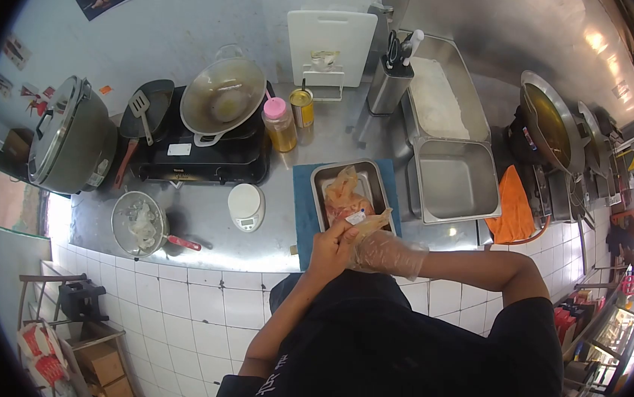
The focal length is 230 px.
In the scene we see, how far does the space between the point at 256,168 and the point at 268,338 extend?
48.4cm

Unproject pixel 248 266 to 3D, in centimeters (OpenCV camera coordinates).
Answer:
(-22.0, 21.7, 69.2)

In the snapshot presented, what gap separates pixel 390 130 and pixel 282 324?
862 mm

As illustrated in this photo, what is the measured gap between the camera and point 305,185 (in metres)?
0.741

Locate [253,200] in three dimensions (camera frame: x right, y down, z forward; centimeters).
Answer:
(-19.7, 0.7, 69.9)

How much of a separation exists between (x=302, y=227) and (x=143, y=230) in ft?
1.831

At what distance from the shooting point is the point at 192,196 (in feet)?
2.438

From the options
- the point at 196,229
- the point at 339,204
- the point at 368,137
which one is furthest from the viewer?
the point at 368,137

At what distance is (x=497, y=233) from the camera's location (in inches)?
27.29

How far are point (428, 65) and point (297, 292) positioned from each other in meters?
1.034

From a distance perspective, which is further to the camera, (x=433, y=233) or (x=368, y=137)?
(x=368, y=137)

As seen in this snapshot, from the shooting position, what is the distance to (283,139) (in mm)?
698

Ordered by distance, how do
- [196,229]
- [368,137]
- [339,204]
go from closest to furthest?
[339,204] < [196,229] < [368,137]

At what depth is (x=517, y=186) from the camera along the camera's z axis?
714 mm

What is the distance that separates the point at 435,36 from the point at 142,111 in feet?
4.111

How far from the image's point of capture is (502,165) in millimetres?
859

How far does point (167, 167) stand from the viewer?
718 mm

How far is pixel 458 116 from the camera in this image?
784mm

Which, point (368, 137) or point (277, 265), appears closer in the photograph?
point (277, 265)

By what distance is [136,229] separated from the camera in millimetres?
605

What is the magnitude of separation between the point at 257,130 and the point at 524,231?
3.781 feet

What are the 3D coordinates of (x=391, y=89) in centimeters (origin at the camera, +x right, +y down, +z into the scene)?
(25.6, -37.3, 70.4)
